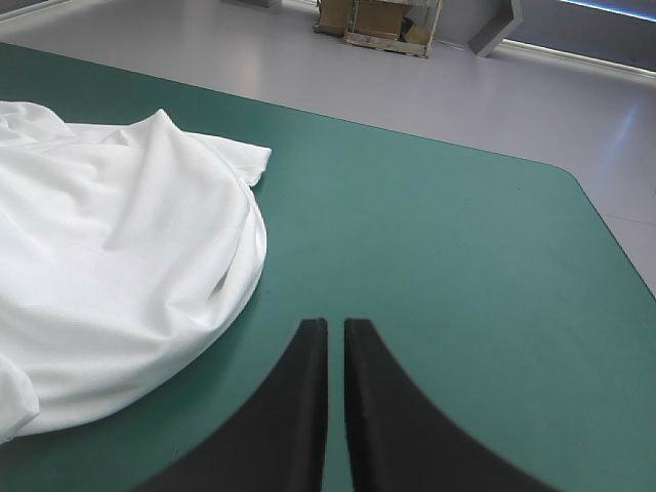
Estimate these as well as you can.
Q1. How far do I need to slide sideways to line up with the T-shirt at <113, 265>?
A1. left: 15.0 centimetres

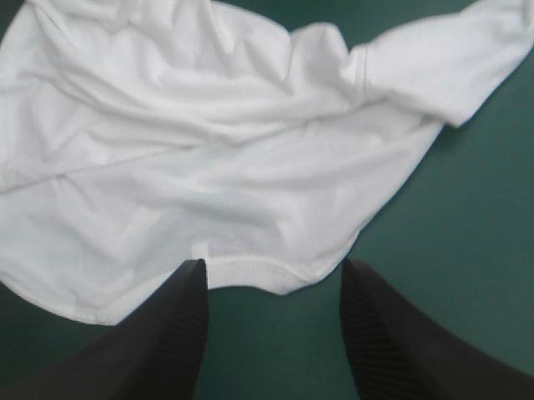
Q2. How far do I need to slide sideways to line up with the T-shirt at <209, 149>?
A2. left: 5.6 centimetres

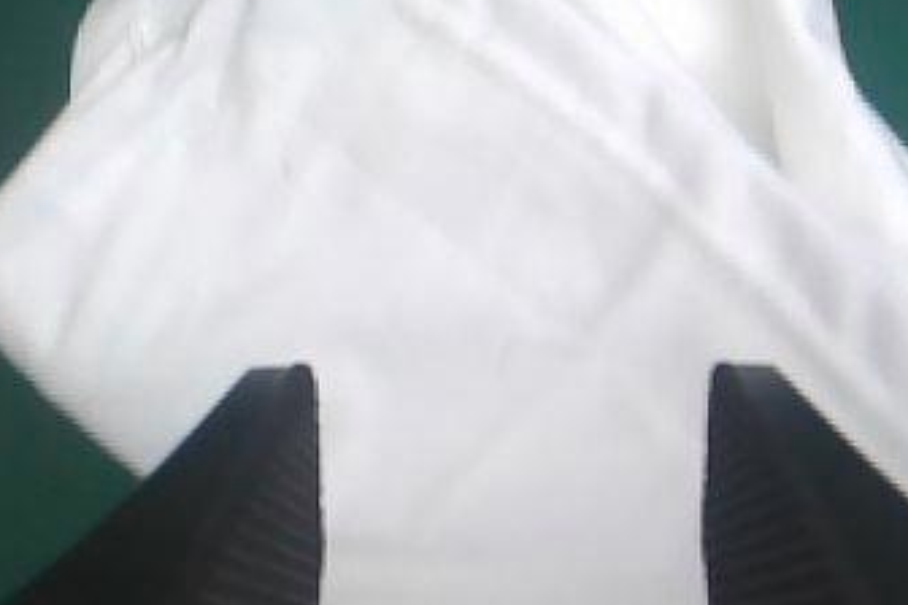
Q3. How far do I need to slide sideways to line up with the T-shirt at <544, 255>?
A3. right: 1.1 centimetres

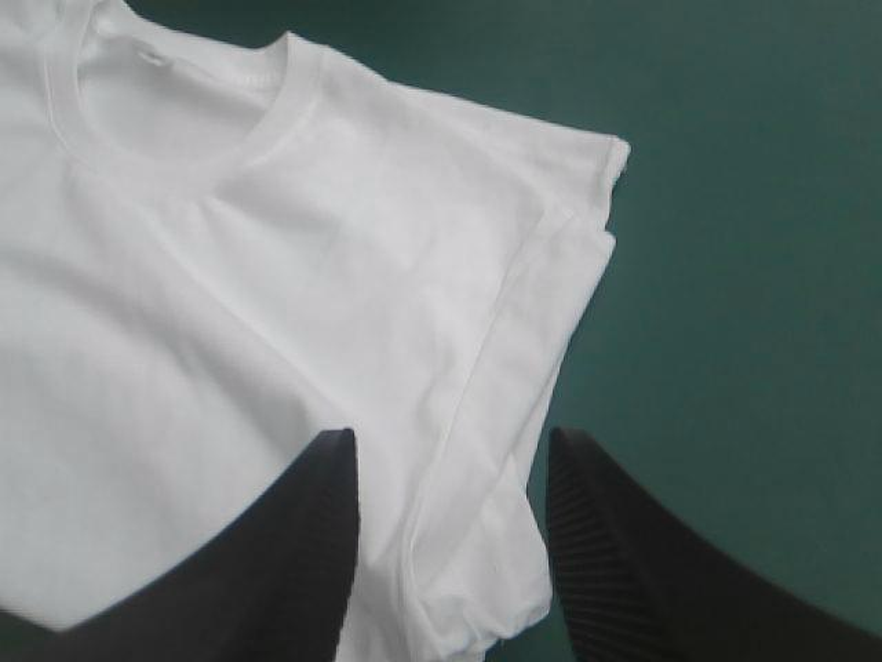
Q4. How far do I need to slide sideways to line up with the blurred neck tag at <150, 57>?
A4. left: 17.5 centimetres

